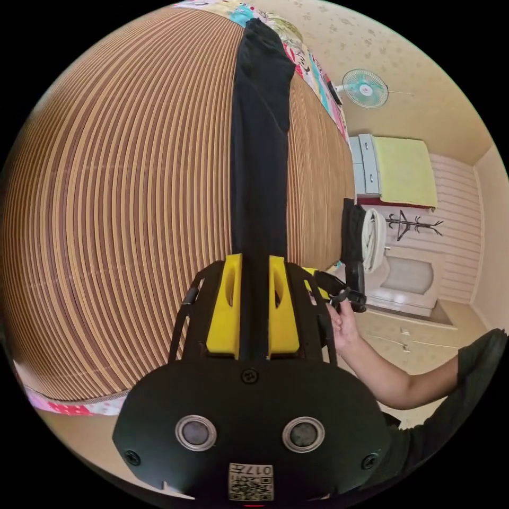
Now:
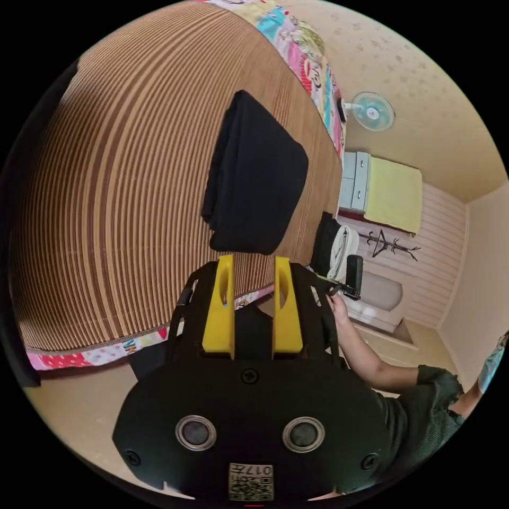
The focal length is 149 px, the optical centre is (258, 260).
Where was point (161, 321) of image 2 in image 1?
hidden
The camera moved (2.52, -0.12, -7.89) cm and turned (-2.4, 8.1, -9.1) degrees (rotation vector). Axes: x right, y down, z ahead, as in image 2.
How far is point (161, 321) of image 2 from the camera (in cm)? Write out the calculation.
Match in image 1: hidden, so can't triangulate
Depth by eye ≈ 23.9 cm
